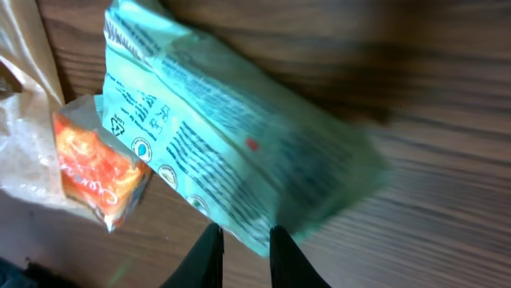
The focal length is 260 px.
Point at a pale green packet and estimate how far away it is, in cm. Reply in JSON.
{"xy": [267, 163], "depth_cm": 9.7}
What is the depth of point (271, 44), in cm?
9.8
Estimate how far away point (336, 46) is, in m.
0.090
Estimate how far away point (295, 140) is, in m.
0.096
